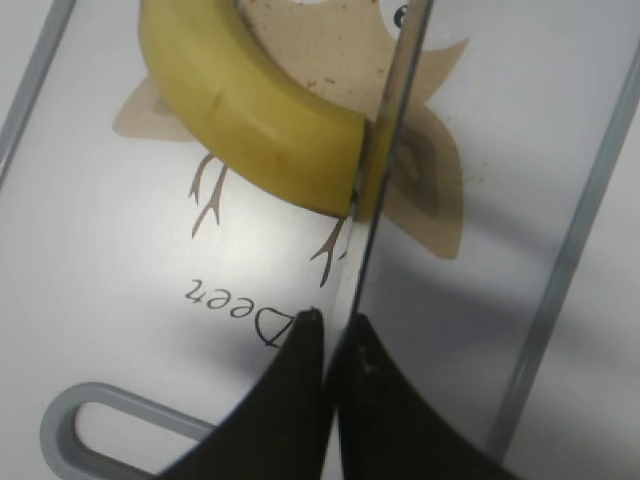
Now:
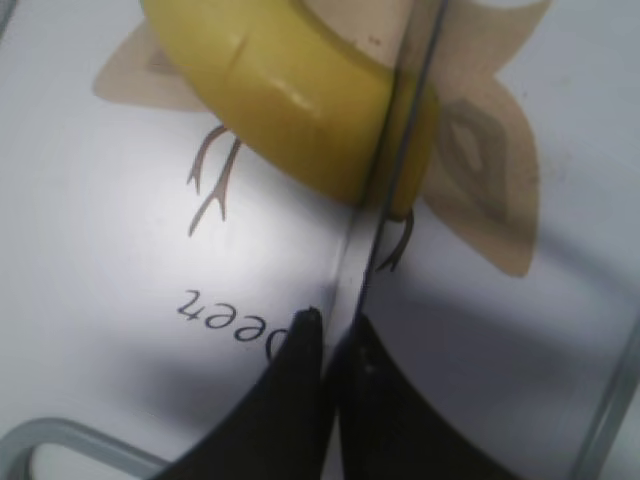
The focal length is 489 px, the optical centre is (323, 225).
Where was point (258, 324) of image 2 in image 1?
[248, 304]
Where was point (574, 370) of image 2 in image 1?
[498, 332]
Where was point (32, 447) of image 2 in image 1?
[78, 405]
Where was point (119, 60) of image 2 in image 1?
[132, 104]
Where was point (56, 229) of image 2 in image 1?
[90, 236]
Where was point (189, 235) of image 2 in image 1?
[192, 237]
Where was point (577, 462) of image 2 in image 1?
[505, 405]
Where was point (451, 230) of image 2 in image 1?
[396, 225]
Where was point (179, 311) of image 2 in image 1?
[186, 296]
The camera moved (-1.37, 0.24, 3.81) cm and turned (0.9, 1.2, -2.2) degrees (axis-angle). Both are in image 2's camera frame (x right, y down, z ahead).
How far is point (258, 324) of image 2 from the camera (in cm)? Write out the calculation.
Match in image 1: (248, 304)
Lens distortion: small
With the camera's turn undone = (248, 304) rotated by (-0.9, -1.2, 2.2) degrees = (234, 309)
Disparity in x = 234 - 258 = -24 px
Pixels from centre = 234 - 323 = -89 px
Depth = (focal length × move right - pixels from centre × move ahead) / disparity = (489 × (-1.37) - (-89) × 3.81) / (-24) = (-669.93 - (-339.09)) / (-24) = -330.84 / (-24) = 13.8 cm
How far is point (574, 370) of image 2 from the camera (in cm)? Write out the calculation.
Match in image 1: (498, 332)
Lens distortion: small
With the camera's turn undone = (498, 332) rotated by (-0.9, -1.2, 2.2) degrees = (483, 346)
Disparity in x = 483 - 574 = -91 px
Pixels from centre = 483 - 323 = 160 px
Depth = (focal length × move right - pixels from centre × move ahead) / disparity = (489 × (-1.37) - 160 × 3.81) / (-91) = (-669.93 - 609.6) / (-91) = -1279.53 / (-91) = 14.1 cm
